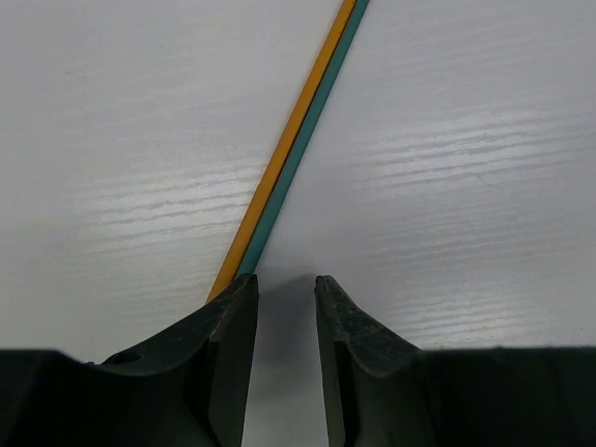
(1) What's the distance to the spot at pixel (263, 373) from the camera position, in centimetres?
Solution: 15.4 cm
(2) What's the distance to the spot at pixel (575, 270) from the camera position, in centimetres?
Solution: 15.4 cm
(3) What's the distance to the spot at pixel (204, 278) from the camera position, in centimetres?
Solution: 15.3 cm
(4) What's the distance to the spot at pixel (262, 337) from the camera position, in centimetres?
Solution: 15.4 cm
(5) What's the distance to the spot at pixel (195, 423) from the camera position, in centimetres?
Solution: 6.5 cm
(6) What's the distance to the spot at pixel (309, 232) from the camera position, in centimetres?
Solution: 15.3 cm
